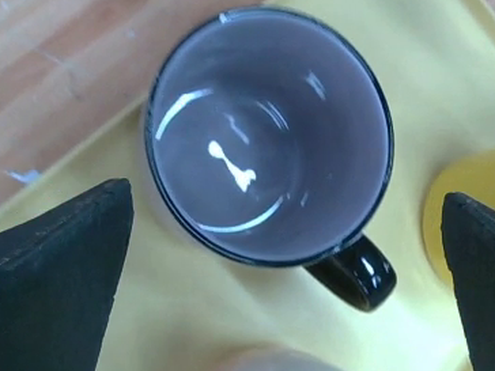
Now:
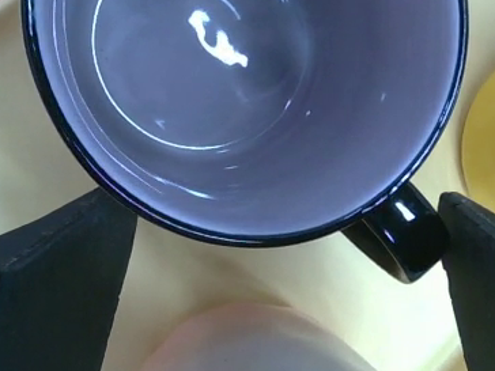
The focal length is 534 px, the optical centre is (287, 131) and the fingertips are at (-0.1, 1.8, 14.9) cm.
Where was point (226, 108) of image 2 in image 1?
[242, 202]
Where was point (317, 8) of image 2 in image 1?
[305, 135]
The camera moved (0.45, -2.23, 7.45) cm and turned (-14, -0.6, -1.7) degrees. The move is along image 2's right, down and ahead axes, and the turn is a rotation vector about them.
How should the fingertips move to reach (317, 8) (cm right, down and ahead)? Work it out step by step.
In image 1: (305, 135)
Lens distortion: too large to triangulate
Depth by eye: about 15.0 cm
Right of the camera = (x - centre x) * depth / focal length = (317 - 287) * 15.0 / 534 = 0.8 cm
Down from the camera = (y - centre y) * depth / focal length = (8 - 131) * 15.0 / 534 = -3.5 cm
From the fingertips = (right, down, depth) - fingertips = (0.8, -3.5, 15.0) - (-0.1, 1.8, 14.9) = (0.9, -5.3, 0.1) cm
Between the fingers? no
